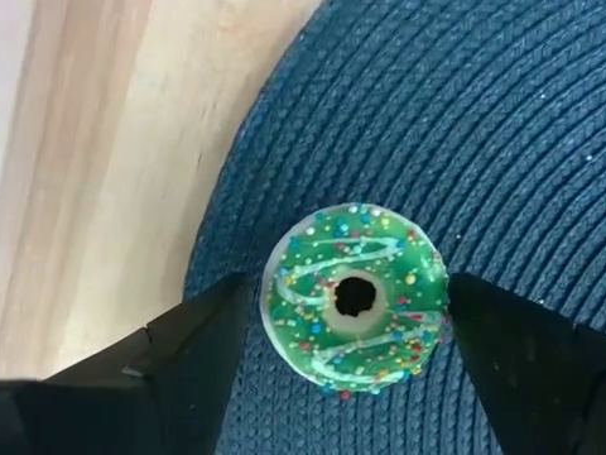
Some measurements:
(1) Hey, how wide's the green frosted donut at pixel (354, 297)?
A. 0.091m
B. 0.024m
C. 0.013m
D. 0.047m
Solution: D. 0.047m
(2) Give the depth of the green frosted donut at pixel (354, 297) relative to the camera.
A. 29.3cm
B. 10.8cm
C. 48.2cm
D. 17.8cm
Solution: B. 10.8cm
